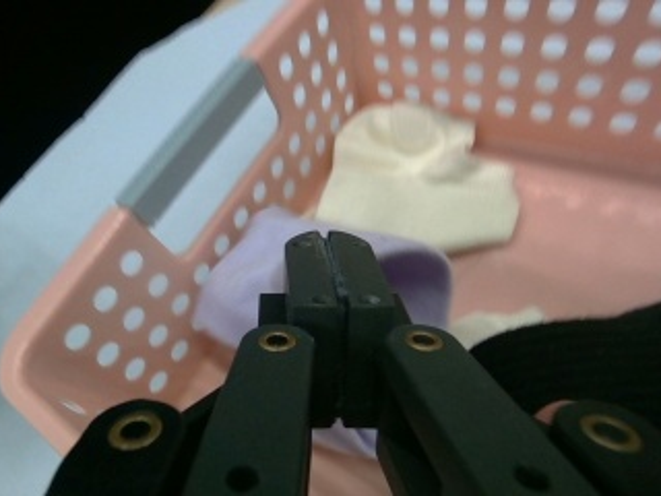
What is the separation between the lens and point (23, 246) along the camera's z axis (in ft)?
0.938

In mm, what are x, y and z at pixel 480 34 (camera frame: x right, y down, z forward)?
(60, -87, 188)

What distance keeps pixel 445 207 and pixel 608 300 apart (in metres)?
0.069

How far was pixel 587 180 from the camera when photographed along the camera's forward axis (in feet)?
0.660

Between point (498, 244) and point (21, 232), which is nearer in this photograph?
point (498, 244)

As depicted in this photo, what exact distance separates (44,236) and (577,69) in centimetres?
31.2

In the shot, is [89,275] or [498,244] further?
[498,244]

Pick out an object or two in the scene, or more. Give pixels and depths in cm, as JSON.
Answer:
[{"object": "black sock", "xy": [616, 350], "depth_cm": 11.9}, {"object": "cream sock", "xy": [414, 176], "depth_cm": 21.4}, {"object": "grey handle", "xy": [189, 145], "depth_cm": 16.0}]

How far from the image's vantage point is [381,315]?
8.1cm

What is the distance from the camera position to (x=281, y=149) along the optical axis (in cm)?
20.1

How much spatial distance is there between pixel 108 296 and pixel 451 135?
0.167 meters

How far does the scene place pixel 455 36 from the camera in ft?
0.634

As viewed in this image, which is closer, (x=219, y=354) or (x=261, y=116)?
(x=219, y=354)

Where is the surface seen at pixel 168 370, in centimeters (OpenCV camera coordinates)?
(-6.6, 5.0, 17.8)

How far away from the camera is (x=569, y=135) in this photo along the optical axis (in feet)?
0.668

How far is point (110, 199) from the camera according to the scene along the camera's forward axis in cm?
28.8

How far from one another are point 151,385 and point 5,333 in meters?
0.146

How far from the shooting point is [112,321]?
0.493 feet
